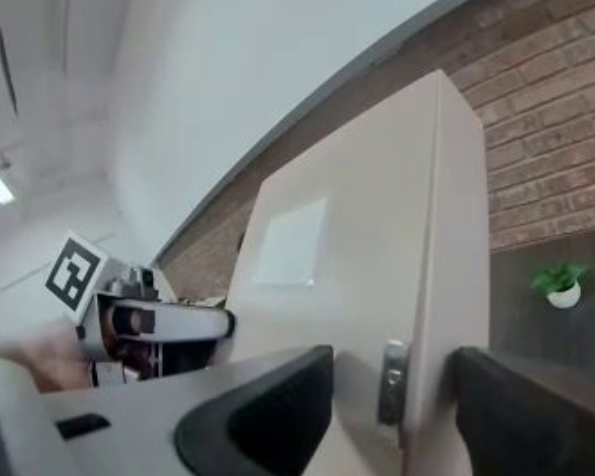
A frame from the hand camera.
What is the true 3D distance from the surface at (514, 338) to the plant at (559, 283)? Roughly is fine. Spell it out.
five inches
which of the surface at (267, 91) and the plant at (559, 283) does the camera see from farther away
the surface at (267, 91)
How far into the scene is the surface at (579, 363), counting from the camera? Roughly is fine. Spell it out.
nine inches
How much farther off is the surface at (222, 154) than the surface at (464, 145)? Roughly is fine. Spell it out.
forty-five inches
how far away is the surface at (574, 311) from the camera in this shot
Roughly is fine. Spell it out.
twelve inches
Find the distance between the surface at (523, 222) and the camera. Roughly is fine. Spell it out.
twenty-two inches
